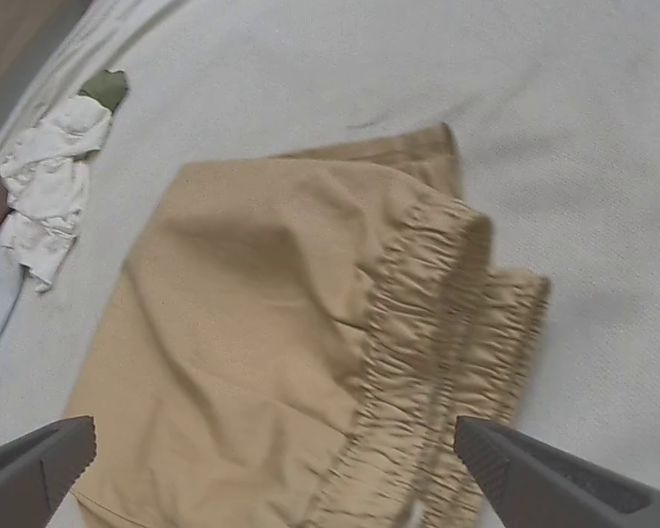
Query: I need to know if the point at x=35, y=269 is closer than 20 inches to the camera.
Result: Yes
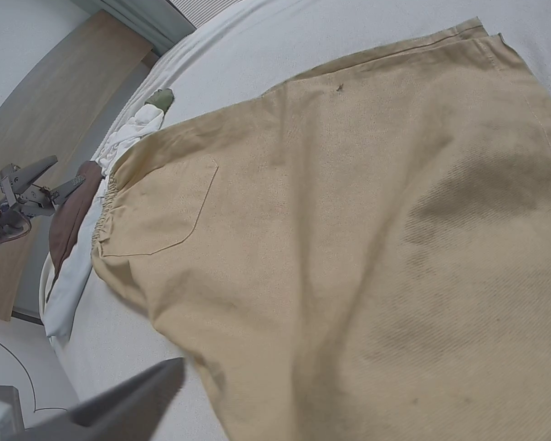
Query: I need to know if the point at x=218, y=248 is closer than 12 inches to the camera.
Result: Yes
